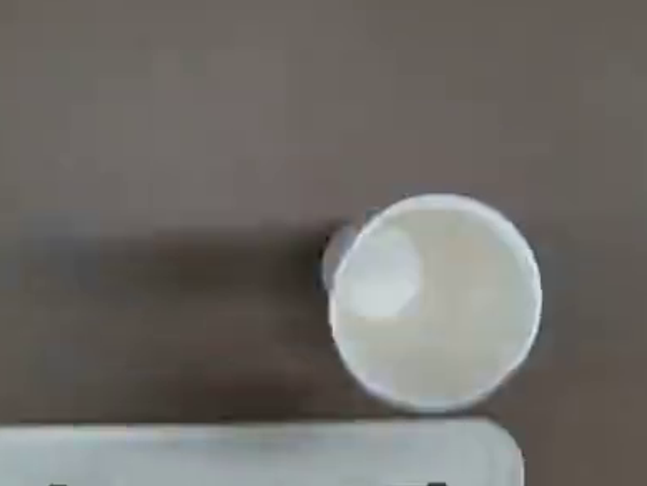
**Question:** Teleop here, how wide is the cup at [431, 282] so I can set the jaws, in centimetres?
**Answer:** 7.8 cm.

